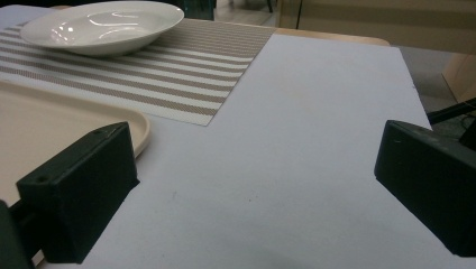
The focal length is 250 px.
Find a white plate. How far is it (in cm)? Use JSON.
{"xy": [108, 28], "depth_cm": 39.8}
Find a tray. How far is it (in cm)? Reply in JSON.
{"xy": [46, 119], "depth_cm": 22.1}
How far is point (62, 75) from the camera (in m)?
0.293
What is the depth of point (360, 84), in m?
0.273
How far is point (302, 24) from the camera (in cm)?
139.2
